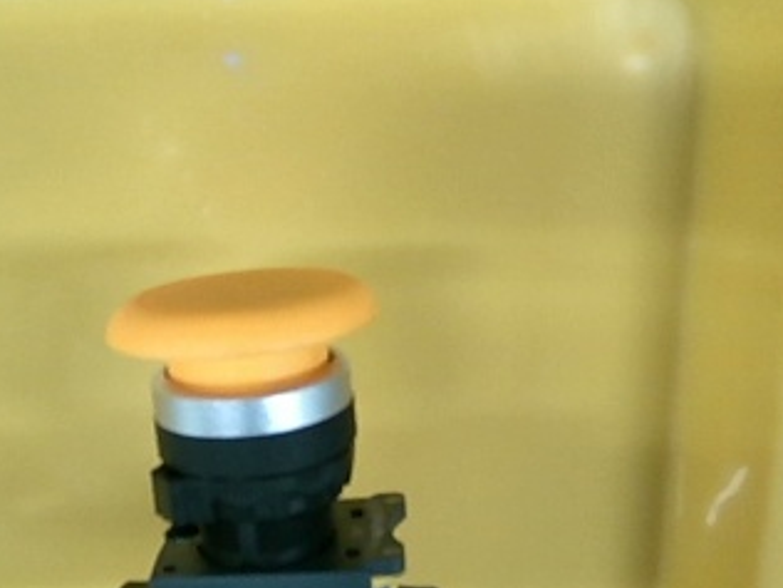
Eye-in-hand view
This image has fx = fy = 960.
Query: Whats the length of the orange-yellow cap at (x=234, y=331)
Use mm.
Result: 38 millimetres
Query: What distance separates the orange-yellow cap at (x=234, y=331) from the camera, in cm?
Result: 13.6 centimetres
